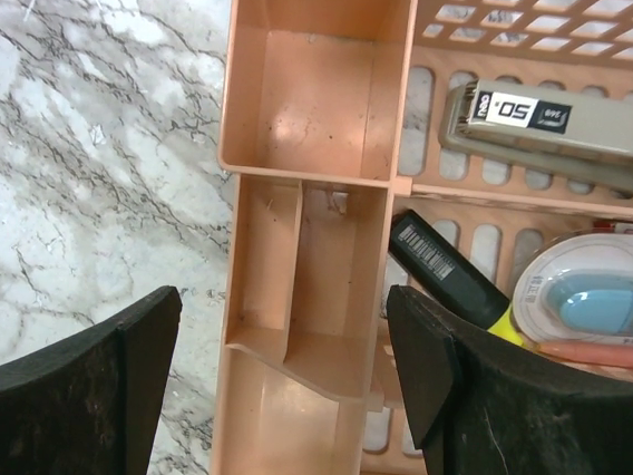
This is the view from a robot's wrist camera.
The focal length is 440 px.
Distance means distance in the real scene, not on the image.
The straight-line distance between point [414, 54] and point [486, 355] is 192 millimeters.
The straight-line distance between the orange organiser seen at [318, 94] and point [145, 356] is 172 millimeters.
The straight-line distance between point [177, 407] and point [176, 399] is 5 millimeters.
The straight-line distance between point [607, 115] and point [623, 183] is 58 millimeters.
